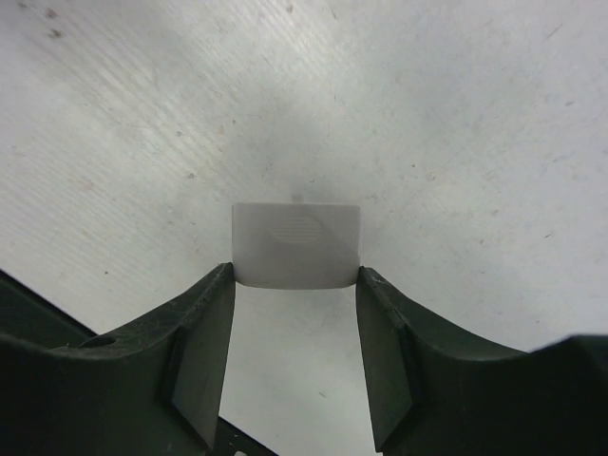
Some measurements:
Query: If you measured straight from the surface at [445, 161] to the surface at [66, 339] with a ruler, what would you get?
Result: about 23 cm
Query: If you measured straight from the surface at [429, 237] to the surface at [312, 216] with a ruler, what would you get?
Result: about 10 cm
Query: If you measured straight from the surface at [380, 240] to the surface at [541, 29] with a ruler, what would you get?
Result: about 13 cm
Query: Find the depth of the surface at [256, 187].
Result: about 19 cm
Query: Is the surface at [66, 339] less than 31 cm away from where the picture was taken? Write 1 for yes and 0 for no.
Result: 1
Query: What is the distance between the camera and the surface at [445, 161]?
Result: about 19 cm
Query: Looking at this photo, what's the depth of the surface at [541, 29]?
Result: about 17 cm
